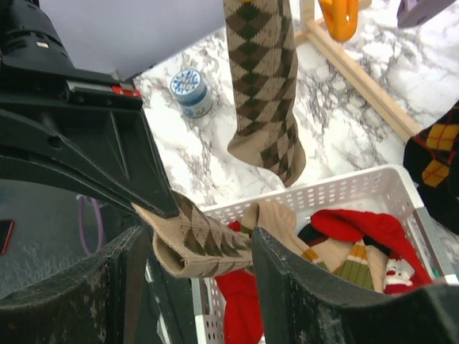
Sliding the sock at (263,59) over to the white basket at (380,189) would move it in the image in this vertical direction: down.
direction to move the white basket at (380,189) to reach the sock, left or right: left
Relative to the white basket at (380,189), the sock in camera depth is closer.
